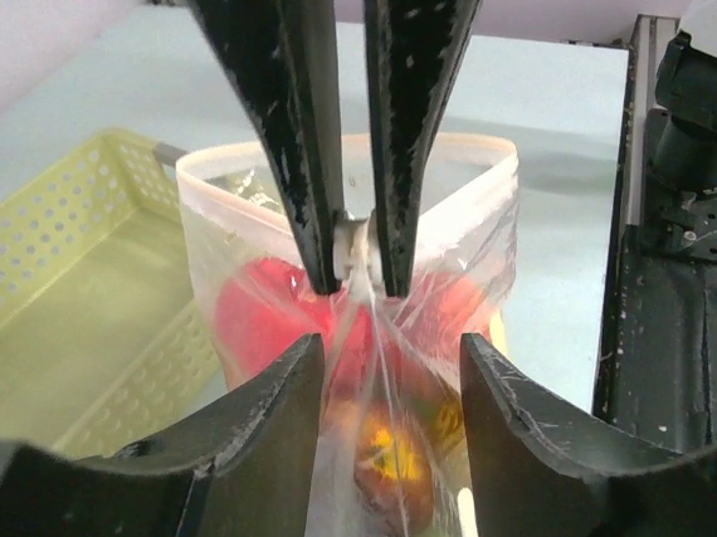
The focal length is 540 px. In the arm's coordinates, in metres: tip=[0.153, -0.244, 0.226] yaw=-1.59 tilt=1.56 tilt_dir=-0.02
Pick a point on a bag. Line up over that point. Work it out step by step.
Bag: pixel (390, 478)
Going straight down, the gripper lands at: (390, 346)
Offset right in the image ~ -0.001 m
Offset up in the image ~ -0.032 m
Image right, in the arm's axes = (cos(yaw), sin(yaw)) = (cos(-1.59), sin(-1.59)) = (-0.019, -1.000)
Image up, in the arm's axes = (-sin(yaw), cos(yaw)) = (1.000, -0.019)
Move = offset right * image right + offset up * image up = -0.001 * (-0.019, -1.000) + (-0.032) * (1.000, -0.019) = (-0.032, 0.002) m
Goal = tip + move = (0.153, -0.244) + (-0.032, 0.002) = (0.121, -0.242) m
Distance to move = sqrt((-0.032)**2 + 0.002**2) = 0.032 m
Lined up before moving (within 0.02 m)? 0.032 >= 0.02, so no
